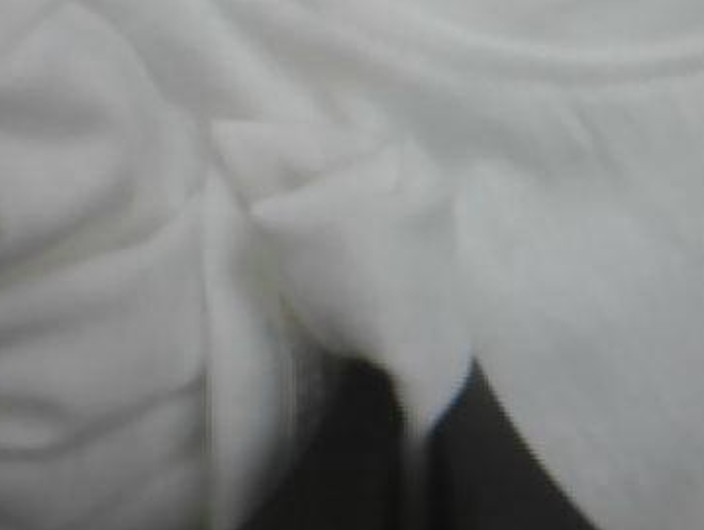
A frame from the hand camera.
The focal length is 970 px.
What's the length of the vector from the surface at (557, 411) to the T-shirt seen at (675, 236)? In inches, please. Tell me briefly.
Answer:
1.1 inches
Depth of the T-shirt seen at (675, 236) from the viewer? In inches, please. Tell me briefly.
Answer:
5.1 inches from the camera.
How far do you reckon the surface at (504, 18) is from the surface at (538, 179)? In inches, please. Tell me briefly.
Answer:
About 0.8 inches, straight-line.
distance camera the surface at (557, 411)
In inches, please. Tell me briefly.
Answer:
5.1 inches or so.
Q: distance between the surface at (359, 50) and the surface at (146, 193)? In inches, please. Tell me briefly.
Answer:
About 1.2 inches, straight-line.
